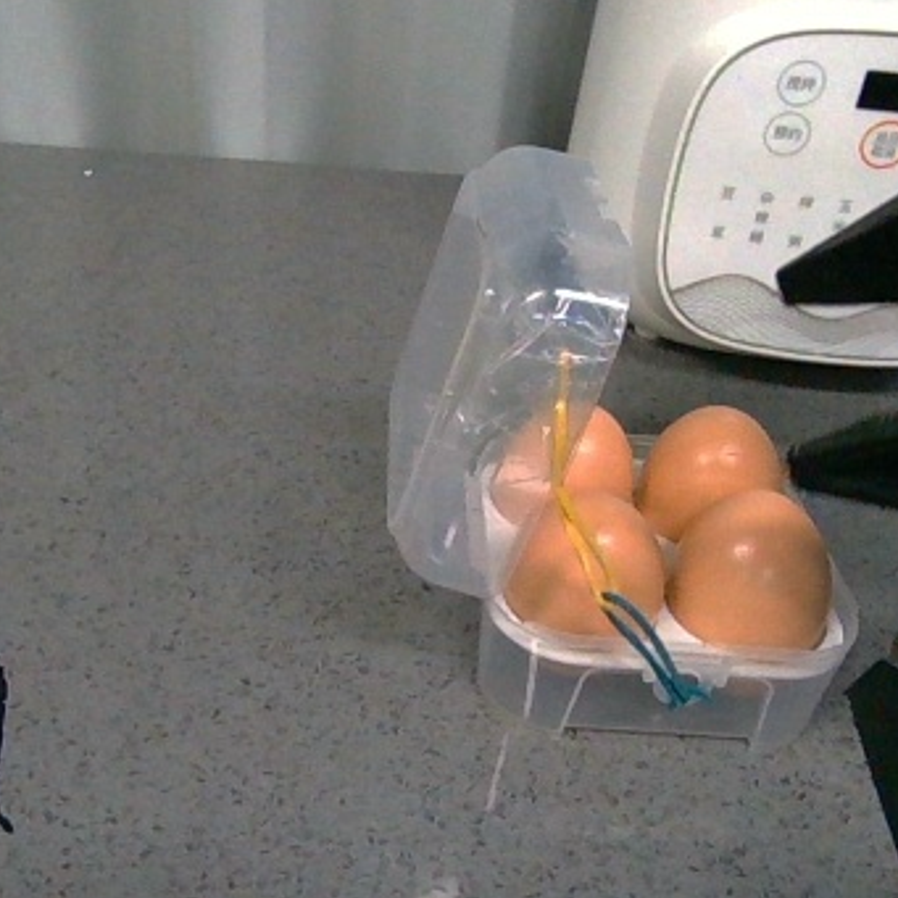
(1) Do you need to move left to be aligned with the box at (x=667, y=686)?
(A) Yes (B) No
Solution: B
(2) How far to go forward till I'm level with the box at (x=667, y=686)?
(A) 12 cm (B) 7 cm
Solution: A
